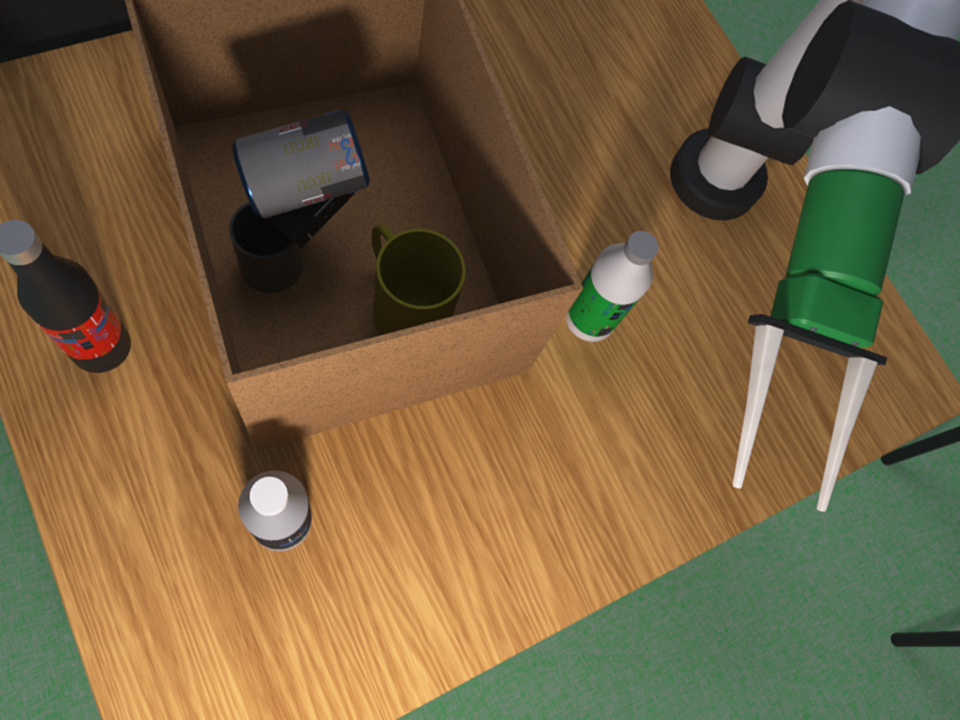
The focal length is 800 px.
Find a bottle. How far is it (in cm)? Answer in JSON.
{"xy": [613, 287], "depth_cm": 79.1}
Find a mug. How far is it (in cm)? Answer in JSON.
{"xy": [414, 278], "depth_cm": 89.0}
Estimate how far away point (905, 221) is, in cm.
200.3
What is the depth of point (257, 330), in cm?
84.9
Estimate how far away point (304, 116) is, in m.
0.947
